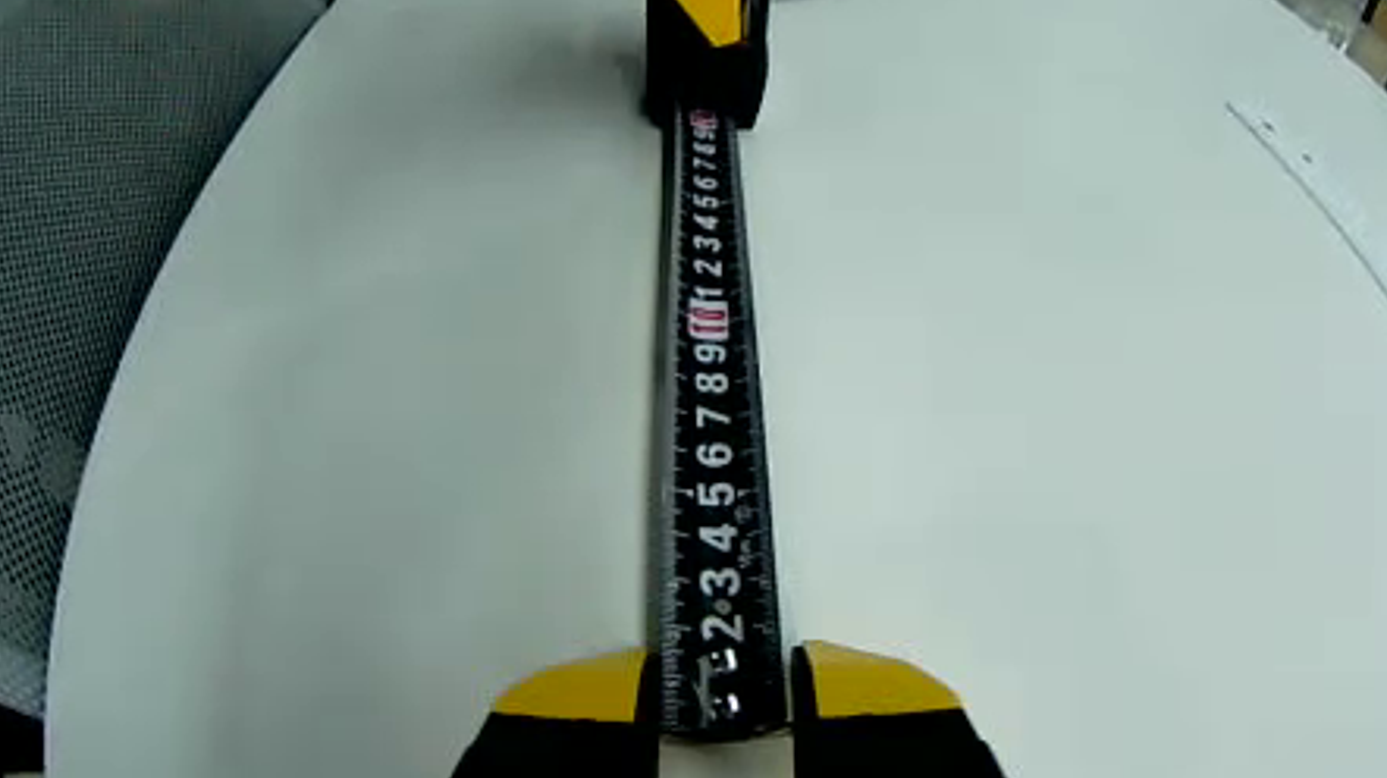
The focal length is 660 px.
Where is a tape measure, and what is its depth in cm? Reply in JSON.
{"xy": [717, 566], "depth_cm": 12.5}
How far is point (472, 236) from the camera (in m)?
0.204
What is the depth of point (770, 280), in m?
0.199
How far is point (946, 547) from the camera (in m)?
0.148
